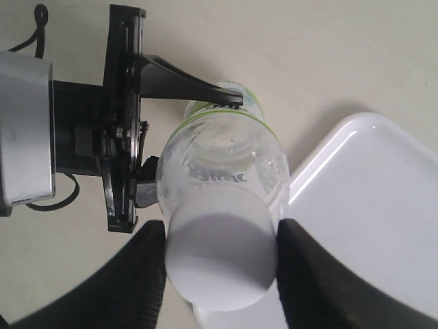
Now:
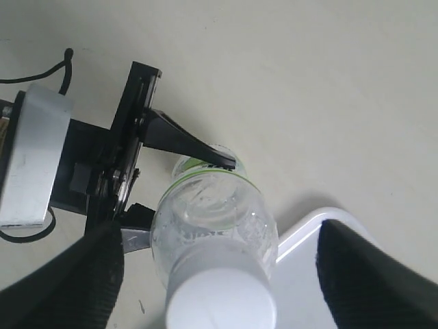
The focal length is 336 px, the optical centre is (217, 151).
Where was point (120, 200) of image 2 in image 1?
[133, 156]
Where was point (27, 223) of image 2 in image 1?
[35, 196]
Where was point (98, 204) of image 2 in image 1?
[109, 164]
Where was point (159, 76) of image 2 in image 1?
[142, 16]
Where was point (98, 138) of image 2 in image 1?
[93, 97]
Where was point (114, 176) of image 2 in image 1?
[118, 134]
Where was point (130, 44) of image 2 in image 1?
out of view
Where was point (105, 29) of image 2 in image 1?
out of view
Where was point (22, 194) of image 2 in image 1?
[21, 169]
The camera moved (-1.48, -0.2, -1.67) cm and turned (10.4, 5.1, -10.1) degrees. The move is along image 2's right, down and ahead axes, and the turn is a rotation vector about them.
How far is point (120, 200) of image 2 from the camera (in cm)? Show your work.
Match in image 1: (133, 156)
Lens distortion: small
Without the rotation = (133, 156) rotated by (-10.4, -5.1, 10.1) degrees = (94, 200)
Shift in x = 94 − 120 = -26 px
Pixels from centre = 94 − 217 = -123 px
Depth = (focal length × move right − pixels from centre × move ahead) ÷ shift = (336 × (-1.48) − (-123) × (-1.67)) ÷ (-26) = (-497.28 − 205.41) ÷ (-26) = -702.69 ÷ (-26) = 27.0 cm
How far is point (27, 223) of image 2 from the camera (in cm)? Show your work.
Match in image 1: (35, 196)
Lens distortion: small
Without the rotation = (35, 196) rotated by (-10.4, -5.1, 10.1) degrees = (-24, 225)
Shift in x = -24 − 27 = -51 px
Pixels from centre = -24 − 217 = -241 px
Depth = (focal length × move right − pixels from centre × move ahead) ÷ shift = (336 × (-1.48) − (-241) × (-1.67)) ÷ (-51) = (-497.28 − 402.47) ÷ (-51) = -899.75 ÷ (-51) = 17.6 cm
